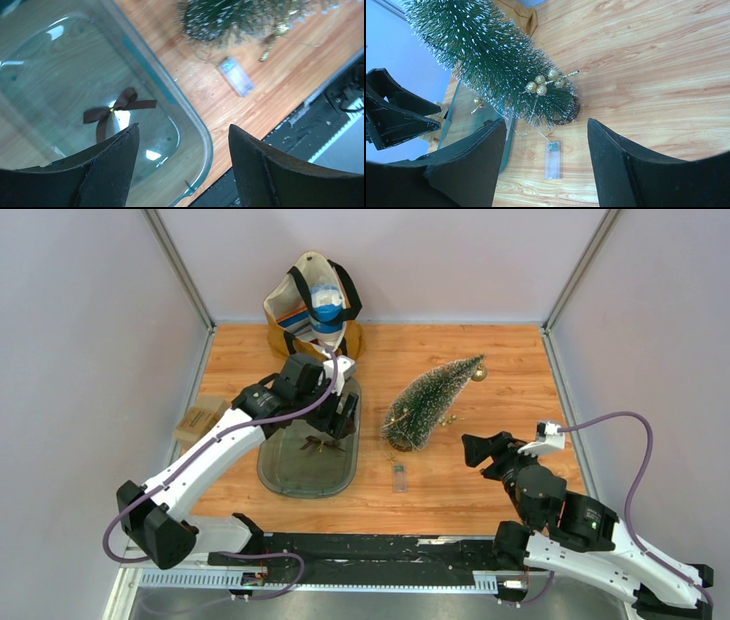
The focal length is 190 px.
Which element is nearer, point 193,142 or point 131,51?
point 131,51

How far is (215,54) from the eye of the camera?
13.95 inches

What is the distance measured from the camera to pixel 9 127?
11.96 inches

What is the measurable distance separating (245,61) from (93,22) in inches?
11.03

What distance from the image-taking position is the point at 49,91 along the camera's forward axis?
1.013 ft

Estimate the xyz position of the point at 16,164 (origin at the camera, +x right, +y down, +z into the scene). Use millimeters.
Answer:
(-272, 100, 312)

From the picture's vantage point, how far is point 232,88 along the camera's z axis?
369 mm

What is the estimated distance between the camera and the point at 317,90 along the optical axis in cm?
40.8

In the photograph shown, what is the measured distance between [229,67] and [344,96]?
0.281m

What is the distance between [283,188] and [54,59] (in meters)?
0.354

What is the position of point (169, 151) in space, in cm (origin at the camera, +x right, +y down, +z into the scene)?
(-2.4, 9.1, 36.0)

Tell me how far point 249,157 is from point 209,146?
0.608ft

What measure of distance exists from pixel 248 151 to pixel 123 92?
0.261 m

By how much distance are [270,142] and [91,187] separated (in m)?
0.398

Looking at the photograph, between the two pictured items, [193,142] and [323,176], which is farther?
[193,142]

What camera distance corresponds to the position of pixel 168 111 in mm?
350

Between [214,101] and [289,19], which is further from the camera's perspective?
[214,101]

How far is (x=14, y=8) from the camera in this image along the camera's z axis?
282 millimetres

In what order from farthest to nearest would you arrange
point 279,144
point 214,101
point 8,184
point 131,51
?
point 279,144 > point 214,101 > point 131,51 > point 8,184

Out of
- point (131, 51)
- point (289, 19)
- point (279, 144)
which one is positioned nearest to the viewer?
point (289, 19)

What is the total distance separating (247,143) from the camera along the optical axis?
0.344 feet

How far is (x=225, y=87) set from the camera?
36.6 centimetres

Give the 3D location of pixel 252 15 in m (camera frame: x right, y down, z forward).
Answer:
(0.066, -0.081, 0.173)
